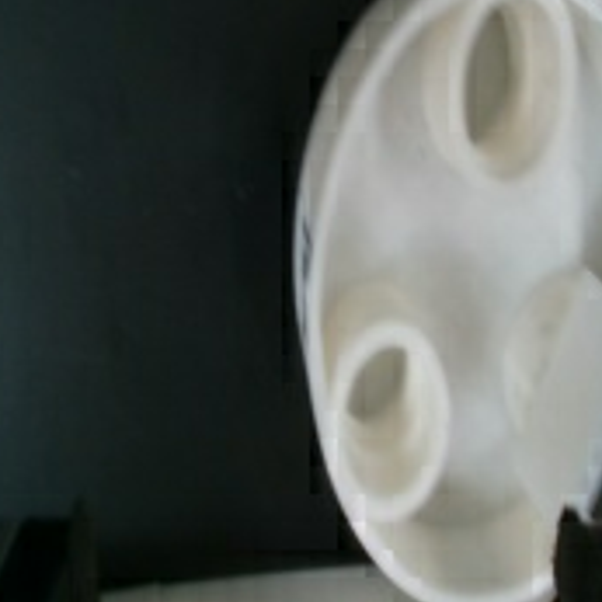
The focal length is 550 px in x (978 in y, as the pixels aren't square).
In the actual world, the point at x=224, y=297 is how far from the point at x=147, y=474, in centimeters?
approximately 4.0 cm

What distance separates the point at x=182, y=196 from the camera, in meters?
approximately 0.158 m

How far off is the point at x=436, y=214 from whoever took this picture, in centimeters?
approximately 16.1 cm

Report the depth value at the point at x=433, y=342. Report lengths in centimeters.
approximately 16.8 cm

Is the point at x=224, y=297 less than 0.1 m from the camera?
no

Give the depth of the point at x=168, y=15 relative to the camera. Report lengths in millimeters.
approximately 149 mm

